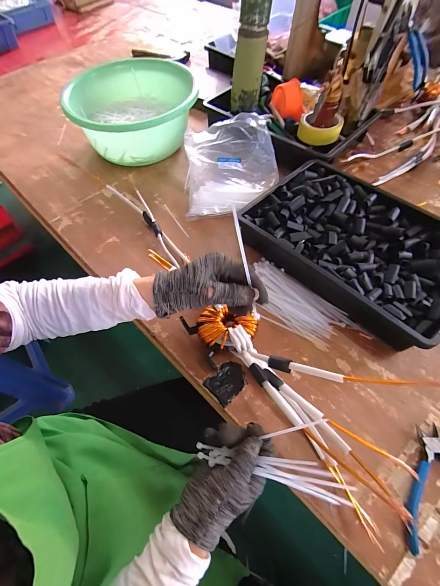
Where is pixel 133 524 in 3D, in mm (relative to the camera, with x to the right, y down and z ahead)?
(-125, 334, 329)

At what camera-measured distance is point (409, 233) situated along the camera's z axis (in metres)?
0.52

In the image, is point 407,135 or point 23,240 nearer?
point 407,135

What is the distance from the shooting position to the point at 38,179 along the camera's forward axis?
26.42 inches

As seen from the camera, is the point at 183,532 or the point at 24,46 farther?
the point at 24,46

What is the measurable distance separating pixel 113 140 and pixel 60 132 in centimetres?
30.5

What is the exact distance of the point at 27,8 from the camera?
1.26m

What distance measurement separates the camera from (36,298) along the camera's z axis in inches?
12.73

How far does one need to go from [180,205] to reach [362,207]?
0.36 m

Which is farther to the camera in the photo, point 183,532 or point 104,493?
point 104,493

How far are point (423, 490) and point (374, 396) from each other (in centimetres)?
11.8

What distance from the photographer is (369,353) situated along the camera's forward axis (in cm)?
43.6

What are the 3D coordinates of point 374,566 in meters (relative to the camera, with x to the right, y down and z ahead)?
(0.174, 0.313, 0.282)

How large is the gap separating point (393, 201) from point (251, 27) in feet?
1.49

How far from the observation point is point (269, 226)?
0.52 meters

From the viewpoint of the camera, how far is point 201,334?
402 mm

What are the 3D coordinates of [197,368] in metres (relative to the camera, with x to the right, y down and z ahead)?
(-0.039, 0.123, 0.402)

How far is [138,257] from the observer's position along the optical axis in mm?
542

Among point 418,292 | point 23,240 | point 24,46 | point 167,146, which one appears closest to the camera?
point 418,292

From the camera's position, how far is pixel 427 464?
0.34m

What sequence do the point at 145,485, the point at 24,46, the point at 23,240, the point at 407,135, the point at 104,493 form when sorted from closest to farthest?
the point at 104,493
the point at 145,485
the point at 407,135
the point at 24,46
the point at 23,240

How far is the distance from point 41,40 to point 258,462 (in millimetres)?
1730

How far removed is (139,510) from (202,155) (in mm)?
691
